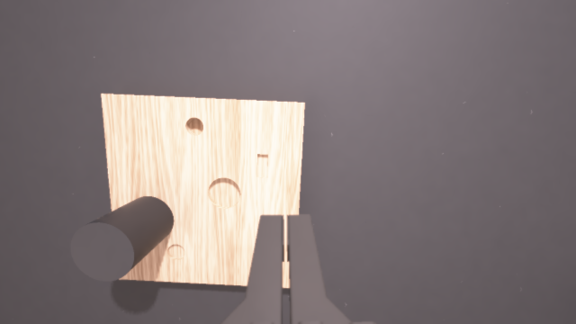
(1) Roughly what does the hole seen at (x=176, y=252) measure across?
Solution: 18 mm
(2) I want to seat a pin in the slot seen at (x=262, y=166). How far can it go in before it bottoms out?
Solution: 4 mm
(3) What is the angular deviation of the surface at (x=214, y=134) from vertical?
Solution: 90°
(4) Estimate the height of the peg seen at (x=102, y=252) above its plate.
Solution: 62 mm
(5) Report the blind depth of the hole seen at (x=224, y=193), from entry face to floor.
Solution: 6 mm
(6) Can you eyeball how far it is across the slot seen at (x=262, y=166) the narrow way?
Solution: 10 mm
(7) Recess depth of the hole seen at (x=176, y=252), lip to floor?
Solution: 3 mm
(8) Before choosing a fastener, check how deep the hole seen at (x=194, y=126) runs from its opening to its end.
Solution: 11 mm
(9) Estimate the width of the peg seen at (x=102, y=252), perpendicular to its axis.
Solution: 49 mm
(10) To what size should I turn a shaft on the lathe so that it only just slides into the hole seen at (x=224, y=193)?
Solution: 32 mm
